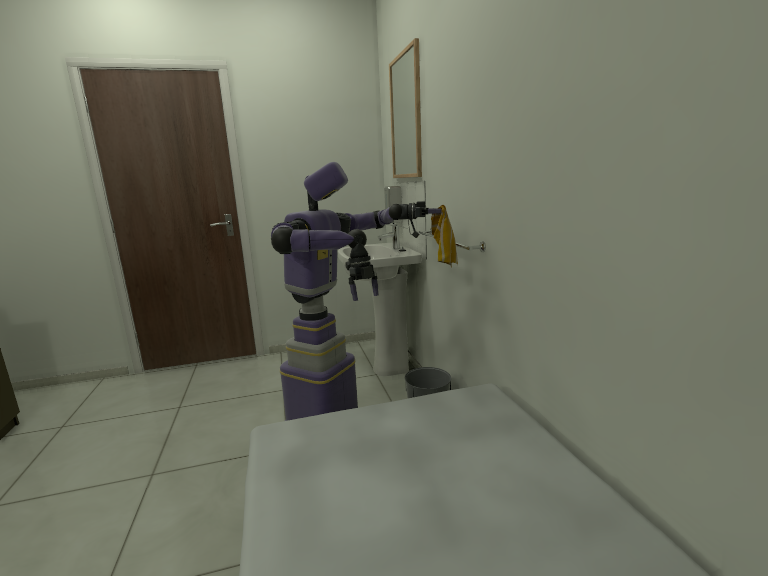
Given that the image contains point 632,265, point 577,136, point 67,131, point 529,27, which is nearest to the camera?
point 632,265

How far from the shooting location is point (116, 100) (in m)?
2.545

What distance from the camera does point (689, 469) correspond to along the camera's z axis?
3.017 feet

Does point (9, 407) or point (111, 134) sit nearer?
point (9, 407)

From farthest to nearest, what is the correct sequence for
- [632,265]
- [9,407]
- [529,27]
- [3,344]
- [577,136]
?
[3,344], [9,407], [529,27], [577,136], [632,265]

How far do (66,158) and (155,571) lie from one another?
2424 millimetres

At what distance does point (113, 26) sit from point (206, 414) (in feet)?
7.792

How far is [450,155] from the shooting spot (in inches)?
76.08

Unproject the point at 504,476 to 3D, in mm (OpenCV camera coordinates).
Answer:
(341, 534, 1160)

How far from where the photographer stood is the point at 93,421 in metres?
2.353

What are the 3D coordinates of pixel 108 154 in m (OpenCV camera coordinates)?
(-1.749, -0.848, 2.601)

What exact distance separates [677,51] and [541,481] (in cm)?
107.7

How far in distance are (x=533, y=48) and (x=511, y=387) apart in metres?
1.195

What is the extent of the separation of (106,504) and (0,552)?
33.3cm

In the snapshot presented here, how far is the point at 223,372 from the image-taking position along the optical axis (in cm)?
289.5

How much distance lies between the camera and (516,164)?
4.689 ft

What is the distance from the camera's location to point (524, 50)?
131.8cm

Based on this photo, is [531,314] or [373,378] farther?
[373,378]

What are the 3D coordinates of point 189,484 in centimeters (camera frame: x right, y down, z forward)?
(-86.2, 87.1, 181.6)

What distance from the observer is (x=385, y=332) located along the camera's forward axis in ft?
8.774

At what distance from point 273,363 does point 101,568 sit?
5.374 feet

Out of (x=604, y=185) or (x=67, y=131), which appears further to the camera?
(x=67, y=131)

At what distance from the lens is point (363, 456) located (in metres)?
1.272
